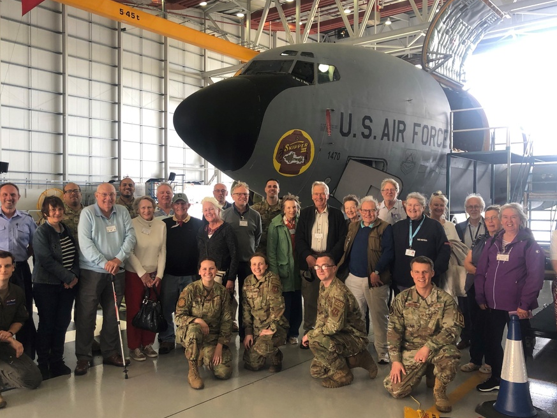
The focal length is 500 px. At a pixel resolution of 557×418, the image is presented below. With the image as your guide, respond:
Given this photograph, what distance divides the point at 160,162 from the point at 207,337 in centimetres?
2388

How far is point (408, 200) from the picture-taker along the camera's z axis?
205 inches

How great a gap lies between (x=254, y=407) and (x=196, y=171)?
26.8 metres

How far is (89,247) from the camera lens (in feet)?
16.4

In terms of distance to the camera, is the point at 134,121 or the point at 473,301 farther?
the point at 134,121

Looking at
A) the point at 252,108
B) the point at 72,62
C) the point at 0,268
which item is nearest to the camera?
the point at 0,268

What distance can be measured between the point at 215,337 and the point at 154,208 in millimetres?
1660

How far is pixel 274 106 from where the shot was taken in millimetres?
6624

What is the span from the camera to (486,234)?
5357 mm

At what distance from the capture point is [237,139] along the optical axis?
6454 millimetres

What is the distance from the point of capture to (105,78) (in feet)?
82.8

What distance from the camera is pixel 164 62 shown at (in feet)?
90.6

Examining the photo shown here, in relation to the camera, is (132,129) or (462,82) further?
(132,129)

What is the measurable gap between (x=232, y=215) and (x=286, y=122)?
60.5 inches

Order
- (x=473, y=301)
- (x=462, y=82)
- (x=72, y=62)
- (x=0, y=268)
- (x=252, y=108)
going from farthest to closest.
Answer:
(x=72, y=62) → (x=462, y=82) → (x=252, y=108) → (x=473, y=301) → (x=0, y=268)

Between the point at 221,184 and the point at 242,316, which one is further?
the point at 221,184

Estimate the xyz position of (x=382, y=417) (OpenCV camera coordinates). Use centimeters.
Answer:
(83, 167, 403)

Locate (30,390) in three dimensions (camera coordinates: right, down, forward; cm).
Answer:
(-226, 165, 455)

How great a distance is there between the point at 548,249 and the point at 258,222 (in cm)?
355

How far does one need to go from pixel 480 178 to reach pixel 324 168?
15.9ft

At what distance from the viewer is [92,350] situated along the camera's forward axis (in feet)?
18.9

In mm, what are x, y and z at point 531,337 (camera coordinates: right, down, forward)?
(2803, 1423, 5613)

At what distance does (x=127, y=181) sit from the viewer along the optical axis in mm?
6733
